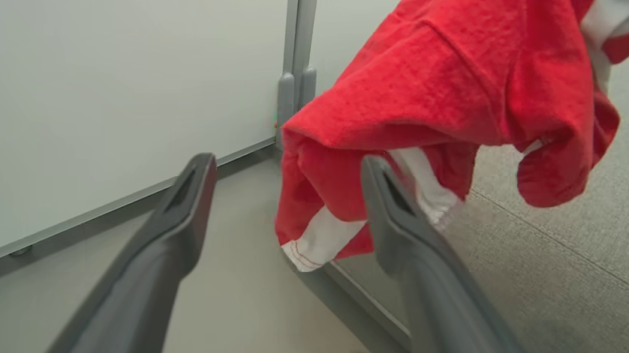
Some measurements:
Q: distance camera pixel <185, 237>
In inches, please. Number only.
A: 3.0
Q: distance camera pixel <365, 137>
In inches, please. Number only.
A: 5.8
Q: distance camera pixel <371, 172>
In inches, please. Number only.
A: 4.0
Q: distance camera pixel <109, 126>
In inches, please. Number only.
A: 21.8
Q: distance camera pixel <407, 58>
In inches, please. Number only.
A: 5.7
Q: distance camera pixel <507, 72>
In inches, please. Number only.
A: 5.7
